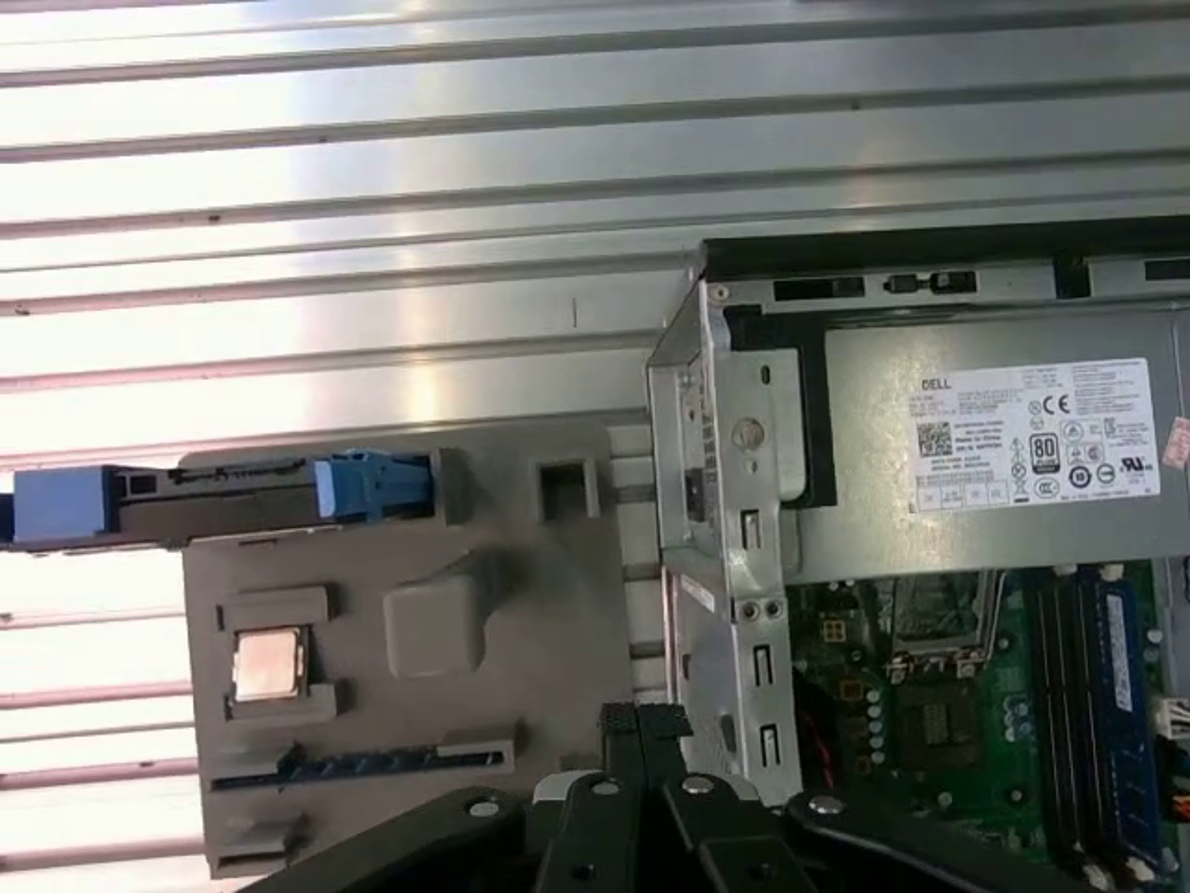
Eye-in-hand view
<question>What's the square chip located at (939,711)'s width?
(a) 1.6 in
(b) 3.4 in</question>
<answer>(a) 1.6 in</answer>
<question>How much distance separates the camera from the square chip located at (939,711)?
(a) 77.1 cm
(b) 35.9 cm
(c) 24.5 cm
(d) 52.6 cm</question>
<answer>(b) 35.9 cm</answer>
